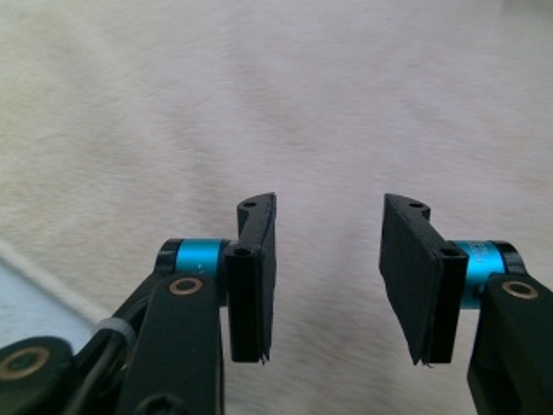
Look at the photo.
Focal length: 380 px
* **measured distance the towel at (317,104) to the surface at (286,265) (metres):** 0.089
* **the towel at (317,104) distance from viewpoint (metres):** 0.186
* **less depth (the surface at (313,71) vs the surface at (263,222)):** surface at (263,222)
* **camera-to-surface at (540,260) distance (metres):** 0.139
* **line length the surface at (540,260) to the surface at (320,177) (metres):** 0.092
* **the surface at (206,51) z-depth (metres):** 0.208
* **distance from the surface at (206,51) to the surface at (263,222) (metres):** 0.155
